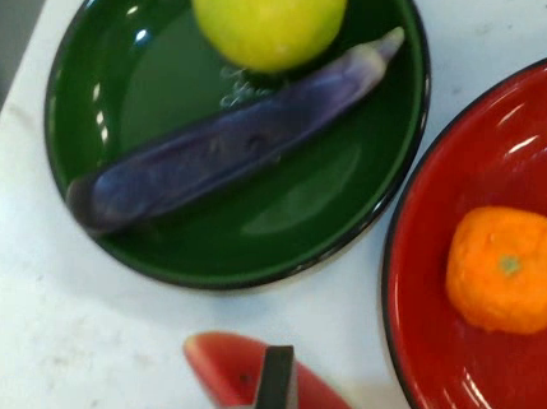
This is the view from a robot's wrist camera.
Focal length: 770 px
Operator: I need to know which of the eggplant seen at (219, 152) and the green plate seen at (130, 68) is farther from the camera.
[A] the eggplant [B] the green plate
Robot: B
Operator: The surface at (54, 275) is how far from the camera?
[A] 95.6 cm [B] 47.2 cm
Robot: B
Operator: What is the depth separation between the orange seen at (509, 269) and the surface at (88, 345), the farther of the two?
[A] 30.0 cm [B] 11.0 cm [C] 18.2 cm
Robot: B
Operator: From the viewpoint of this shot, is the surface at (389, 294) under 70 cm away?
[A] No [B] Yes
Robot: B
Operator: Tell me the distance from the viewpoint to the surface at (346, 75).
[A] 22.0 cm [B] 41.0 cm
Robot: B
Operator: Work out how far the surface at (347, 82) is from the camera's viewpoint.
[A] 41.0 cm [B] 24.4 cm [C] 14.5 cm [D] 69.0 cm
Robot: A
